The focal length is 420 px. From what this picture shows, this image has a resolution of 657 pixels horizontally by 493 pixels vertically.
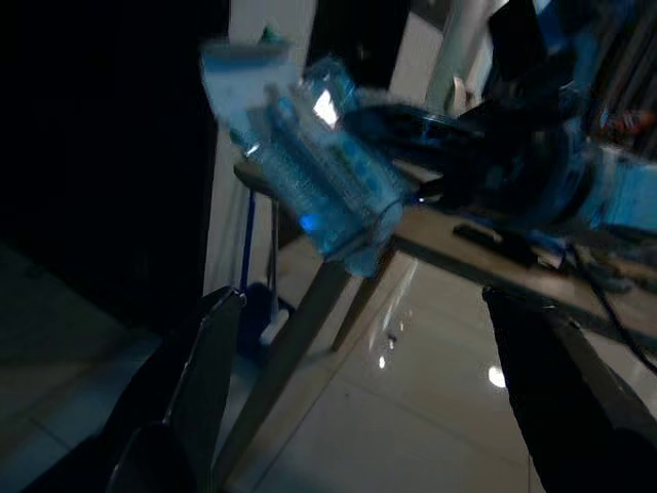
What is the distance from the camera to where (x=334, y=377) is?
1151 mm

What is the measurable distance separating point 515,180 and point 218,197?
803mm

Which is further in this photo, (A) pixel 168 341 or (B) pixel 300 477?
(B) pixel 300 477

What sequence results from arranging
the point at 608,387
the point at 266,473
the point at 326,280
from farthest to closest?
the point at 266,473 → the point at 326,280 → the point at 608,387

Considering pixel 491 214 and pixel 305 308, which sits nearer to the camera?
pixel 491 214

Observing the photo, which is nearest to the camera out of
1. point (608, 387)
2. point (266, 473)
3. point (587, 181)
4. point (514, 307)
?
point (608, 387)

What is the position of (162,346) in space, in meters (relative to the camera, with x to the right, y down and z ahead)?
(-0.032, 0.019, 0.078)

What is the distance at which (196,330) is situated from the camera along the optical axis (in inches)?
3.20

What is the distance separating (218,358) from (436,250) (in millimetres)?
367

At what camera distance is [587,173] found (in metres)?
0.223

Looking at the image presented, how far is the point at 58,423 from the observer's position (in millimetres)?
874

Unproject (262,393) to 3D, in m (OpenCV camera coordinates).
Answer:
(-0.109, 0.233, 0.651)

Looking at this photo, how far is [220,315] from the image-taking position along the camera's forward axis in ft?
0.300

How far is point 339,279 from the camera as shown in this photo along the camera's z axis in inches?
21.00

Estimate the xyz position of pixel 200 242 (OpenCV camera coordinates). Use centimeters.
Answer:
(-29.3, -0.4, 92.9)

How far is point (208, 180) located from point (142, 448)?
0.879 metres

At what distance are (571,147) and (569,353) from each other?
0.175 m

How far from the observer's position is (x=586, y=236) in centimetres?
25.3

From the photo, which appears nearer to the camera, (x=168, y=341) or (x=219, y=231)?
(x=168, y=341)

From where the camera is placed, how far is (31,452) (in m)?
0.832

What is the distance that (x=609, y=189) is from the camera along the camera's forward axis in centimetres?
23.0

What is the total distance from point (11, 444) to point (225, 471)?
45.8 centimetres
